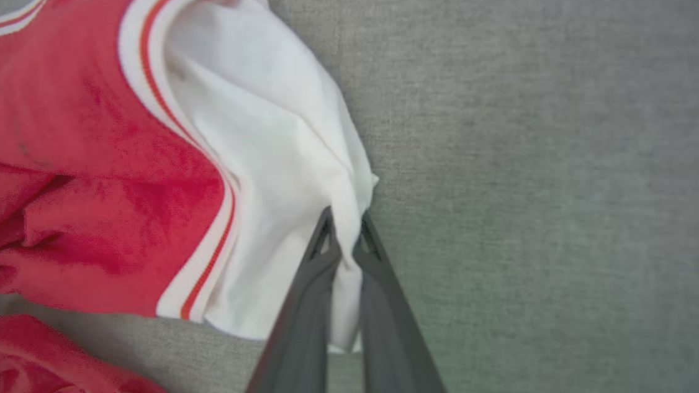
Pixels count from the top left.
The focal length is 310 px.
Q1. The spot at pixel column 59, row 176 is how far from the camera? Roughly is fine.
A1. ~12 centimeters

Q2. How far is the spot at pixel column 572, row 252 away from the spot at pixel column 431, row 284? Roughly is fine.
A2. ~5 centimeters

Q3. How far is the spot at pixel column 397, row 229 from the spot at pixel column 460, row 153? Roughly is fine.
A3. ~3 centimeters

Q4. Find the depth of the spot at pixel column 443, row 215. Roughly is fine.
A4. ~10 centimeters

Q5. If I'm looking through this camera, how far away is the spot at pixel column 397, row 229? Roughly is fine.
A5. ~11 centimeters

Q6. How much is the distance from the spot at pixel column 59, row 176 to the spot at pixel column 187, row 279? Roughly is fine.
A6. ~7 centimeters

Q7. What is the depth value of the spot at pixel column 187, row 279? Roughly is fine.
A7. ~11 centimeters

